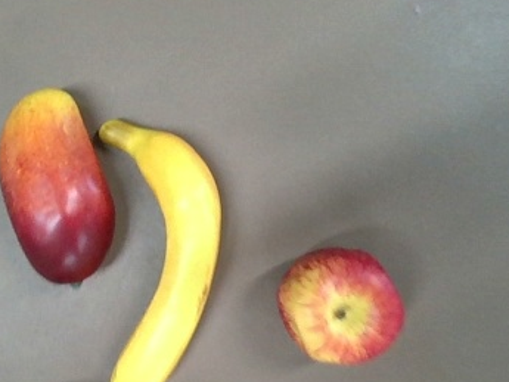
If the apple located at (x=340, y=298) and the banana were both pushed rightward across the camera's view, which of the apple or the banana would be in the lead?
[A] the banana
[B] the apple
B
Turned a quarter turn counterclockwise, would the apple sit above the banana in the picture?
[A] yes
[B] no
A
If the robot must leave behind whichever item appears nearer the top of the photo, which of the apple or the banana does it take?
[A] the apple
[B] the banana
A
